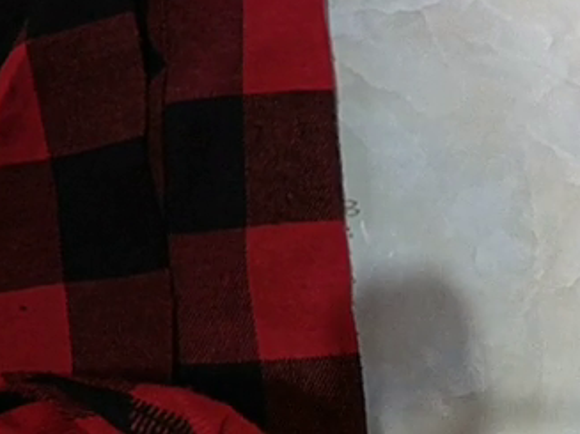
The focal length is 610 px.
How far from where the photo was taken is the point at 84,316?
16.2cm

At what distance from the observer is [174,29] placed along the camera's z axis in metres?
0.170

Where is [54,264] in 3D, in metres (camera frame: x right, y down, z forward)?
(-0.067, 0.014, 0.164)

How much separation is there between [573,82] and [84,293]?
0.165m

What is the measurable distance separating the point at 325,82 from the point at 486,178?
0.185ft

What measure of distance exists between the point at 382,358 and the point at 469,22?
0.108 meters

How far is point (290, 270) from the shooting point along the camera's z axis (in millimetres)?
164

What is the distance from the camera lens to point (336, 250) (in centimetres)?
16.5

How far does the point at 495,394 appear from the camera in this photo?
168 mm

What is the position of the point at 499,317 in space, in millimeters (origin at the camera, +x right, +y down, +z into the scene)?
(62, 30, 171)

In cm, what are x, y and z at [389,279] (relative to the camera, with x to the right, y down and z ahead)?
(2.9, 1.8, 17.3)

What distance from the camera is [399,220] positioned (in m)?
0.175

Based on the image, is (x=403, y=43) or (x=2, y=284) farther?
(x=403, y=43)

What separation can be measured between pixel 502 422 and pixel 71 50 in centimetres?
16.7

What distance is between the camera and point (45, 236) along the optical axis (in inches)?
6.51

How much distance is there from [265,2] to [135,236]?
0.077m

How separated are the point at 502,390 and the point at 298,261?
7.3 cm

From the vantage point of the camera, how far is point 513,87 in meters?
0.180

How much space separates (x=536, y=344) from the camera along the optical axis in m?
0.169
